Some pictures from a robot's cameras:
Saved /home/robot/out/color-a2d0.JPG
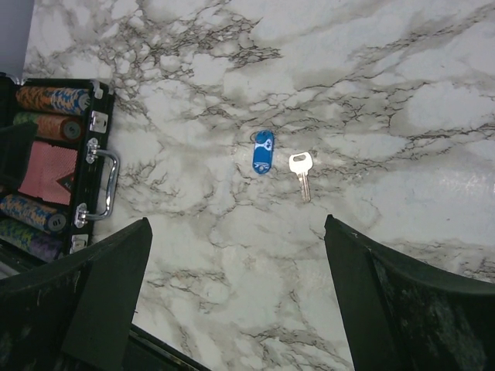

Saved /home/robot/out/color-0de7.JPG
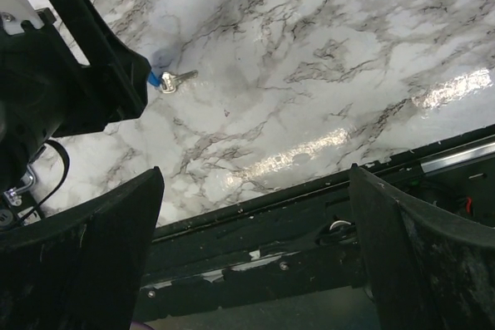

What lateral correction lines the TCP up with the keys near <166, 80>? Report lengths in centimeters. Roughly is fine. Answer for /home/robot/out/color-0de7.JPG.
Left by 11 cm.

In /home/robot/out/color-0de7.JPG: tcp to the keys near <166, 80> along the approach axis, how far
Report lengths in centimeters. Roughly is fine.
About 22 cm.

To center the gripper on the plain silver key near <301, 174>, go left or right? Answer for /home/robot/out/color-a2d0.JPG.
Right.

